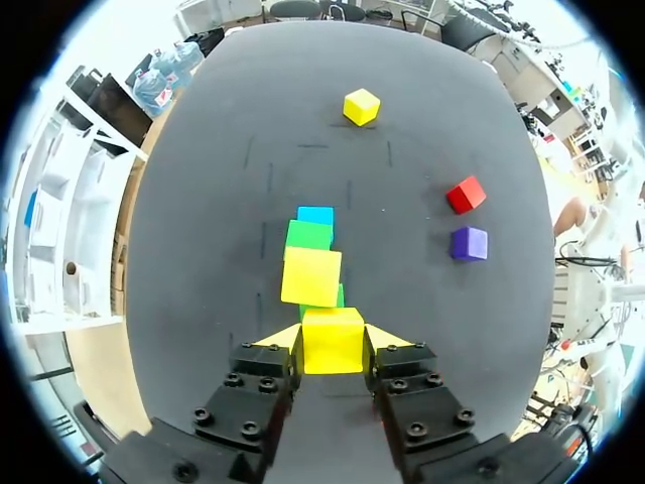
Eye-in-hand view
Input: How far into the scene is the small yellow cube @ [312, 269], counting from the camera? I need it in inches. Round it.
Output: 4 inches
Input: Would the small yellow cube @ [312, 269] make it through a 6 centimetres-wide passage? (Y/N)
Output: Y
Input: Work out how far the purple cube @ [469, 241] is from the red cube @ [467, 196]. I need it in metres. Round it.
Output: 0.05 metres
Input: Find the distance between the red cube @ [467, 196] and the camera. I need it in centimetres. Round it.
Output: 19 centimetres
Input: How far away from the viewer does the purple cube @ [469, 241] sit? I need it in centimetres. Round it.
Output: 18 centimetres
